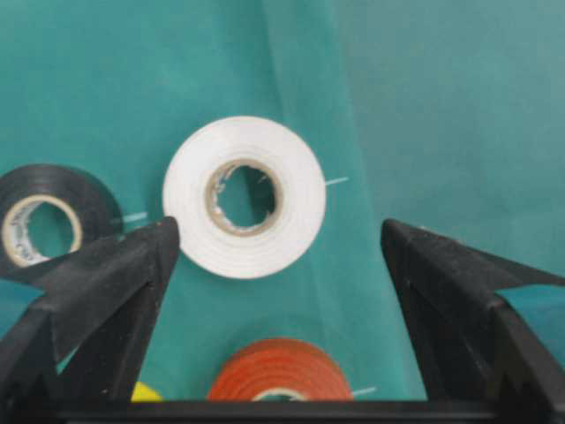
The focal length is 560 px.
How far does the surface at (192, 21) lie from the point of view of this shot?
Options: 18.9 inches | 11.2 inches
11.2 inches
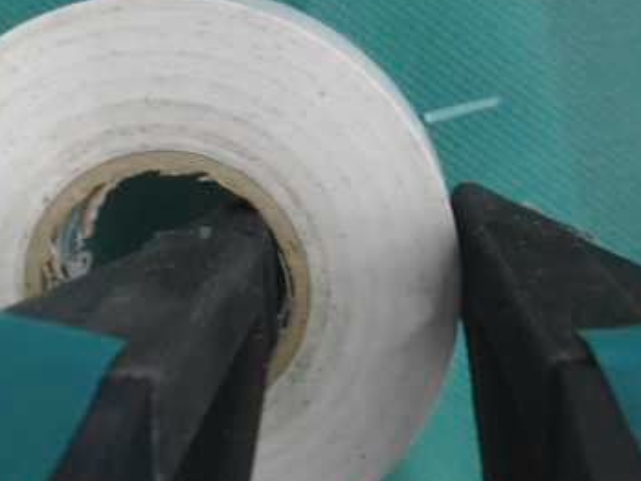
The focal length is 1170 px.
How far does the surface at (439, 248) lie from the point of view of this shot?
Options: 5.7 inches | 1.7 inches | 3.2 inches | 1.0 inches
5.7 inches
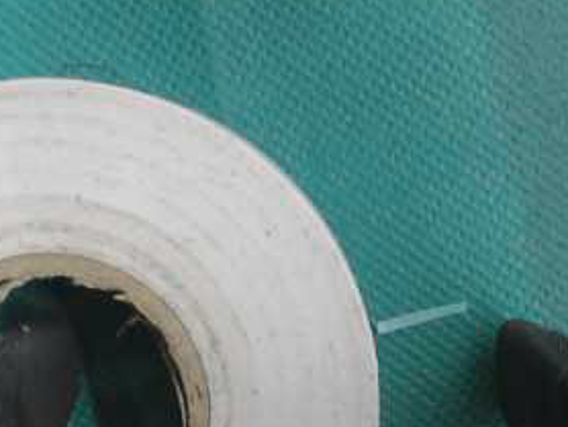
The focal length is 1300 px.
How far does the surface at (29, 344) lie from the point of view of this shot?
Options: 6.0 inches | 1.7 inches | 2.6 inches | 3.9 inches
6.0 inches
